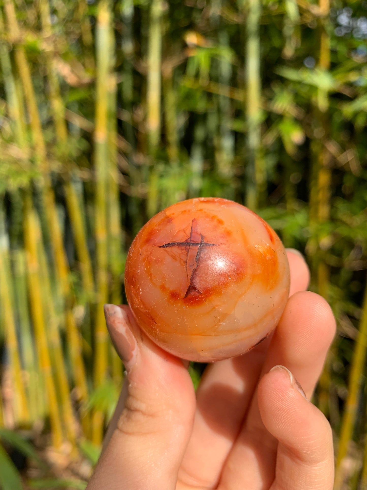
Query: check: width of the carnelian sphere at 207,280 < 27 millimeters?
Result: No.
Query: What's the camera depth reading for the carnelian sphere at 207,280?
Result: 130 millimeters.
